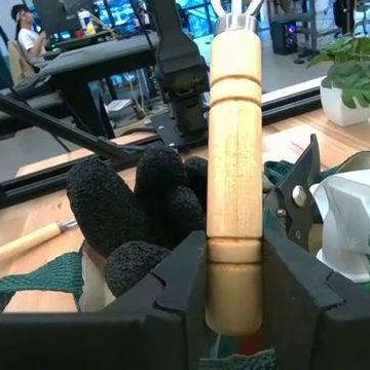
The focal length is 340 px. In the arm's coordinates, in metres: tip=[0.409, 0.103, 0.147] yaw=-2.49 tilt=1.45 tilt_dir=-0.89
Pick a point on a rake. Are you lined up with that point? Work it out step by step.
Rake: pixel (234, 154)
Where the gripper would land if it went straight down: (233, 244)
Gap right in the picture ≈ 0.006 m
Gap up in the picture ≈ 0.009 m
Picture right, in the arm's axes = (cos(yaw), sin(yaw)) = (cos(-2.49), sin(-2.49)) = (-0.795, -0.606)
Picture up, in the arm's axes = (-sin(yaw), cos(yaw)) = (0.606, -0.795)
Move = gap right × picture right + gap up × picture up = 0.006 × (-0.795, -0.606) + 0.009 × (0.606, -0.795) = (0.001, -0.011) m
New position = tip + move = (0.409, 0.103) + (0.001, -0.011) = (0.410, 0.092) m
Length of the move = √(0.001² + (-0.011)²) = 0.011 m
Lined up (within 0.02 m)? 0.011 < 0.02, so yes
